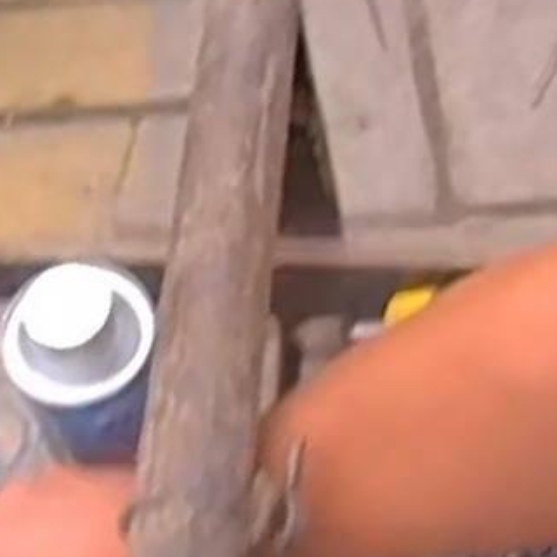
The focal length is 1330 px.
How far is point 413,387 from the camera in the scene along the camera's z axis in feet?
1.22

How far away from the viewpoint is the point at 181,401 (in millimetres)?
405

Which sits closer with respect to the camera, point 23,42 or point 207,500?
point 207,500

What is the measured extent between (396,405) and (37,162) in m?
0.47

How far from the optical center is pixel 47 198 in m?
0.79

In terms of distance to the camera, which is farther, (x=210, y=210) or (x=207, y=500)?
(x=210, y=210)

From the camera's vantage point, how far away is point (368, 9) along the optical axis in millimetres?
864

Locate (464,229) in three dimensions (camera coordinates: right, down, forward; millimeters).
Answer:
(106, -28, 759)

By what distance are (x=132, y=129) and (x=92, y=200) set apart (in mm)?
56

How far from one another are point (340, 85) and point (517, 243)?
16.3cm

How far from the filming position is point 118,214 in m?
0.79

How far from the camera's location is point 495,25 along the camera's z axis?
0.85m

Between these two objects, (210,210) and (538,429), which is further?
(210,210)

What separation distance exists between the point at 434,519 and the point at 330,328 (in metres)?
0.28

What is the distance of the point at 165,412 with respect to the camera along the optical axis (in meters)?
0.40

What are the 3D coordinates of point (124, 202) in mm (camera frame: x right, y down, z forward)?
(-92, -46, 794)

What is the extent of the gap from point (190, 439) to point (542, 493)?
0.339 ft

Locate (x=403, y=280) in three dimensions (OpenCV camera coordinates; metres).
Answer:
(0.060, 0.001, 0.641)

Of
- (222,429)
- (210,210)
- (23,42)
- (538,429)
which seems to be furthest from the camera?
(23,42)

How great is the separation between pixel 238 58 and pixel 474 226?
0.32 m

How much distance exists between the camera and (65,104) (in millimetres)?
834

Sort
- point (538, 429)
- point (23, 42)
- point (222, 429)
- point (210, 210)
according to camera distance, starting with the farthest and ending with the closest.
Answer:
1. point (23, 42)
2. point (210, 210)
3. point (222, 429)
4. point (538, 429)

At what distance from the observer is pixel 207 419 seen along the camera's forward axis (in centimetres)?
40.2
